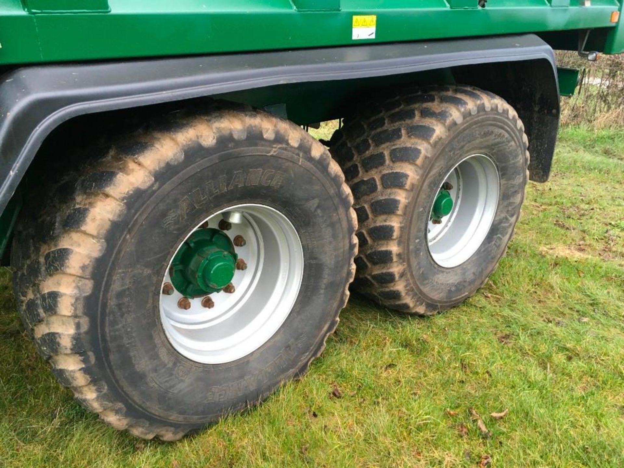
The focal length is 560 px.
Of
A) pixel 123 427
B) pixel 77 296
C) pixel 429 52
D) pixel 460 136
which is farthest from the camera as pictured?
pixel 460 136

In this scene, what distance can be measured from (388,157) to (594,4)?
5.59 ft

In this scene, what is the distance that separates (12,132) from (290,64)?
88 cm

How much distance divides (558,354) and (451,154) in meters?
1.16

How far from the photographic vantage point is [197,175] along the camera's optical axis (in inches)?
69.9

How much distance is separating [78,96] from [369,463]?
162cm

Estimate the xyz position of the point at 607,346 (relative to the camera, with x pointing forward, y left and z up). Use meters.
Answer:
(2.89, -1.53, -0.58)

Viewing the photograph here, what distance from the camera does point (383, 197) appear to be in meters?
2.58

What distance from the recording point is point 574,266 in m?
3.80

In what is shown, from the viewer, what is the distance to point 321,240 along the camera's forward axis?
2273 mm

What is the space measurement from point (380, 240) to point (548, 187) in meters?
3.48

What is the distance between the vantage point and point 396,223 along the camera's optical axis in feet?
8.45

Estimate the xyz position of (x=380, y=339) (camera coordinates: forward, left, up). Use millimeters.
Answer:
(2838, -347, -536)

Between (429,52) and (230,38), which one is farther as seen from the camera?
(429,52)

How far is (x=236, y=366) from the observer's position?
2.21 meters

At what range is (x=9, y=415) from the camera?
2213 mm

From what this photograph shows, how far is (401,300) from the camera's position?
9.29 ft

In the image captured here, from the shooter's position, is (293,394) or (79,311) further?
(293,394)

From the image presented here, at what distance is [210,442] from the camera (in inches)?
83.9

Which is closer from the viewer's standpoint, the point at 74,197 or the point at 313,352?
the point at 74,197

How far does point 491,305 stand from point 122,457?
2.19 meters

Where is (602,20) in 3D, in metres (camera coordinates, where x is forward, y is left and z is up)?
(3.31, -1.73, 1.27)

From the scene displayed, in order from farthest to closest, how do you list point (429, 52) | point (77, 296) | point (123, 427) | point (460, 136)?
point (460, 136), point (429, 52), point (123, 427), point (77, 296)
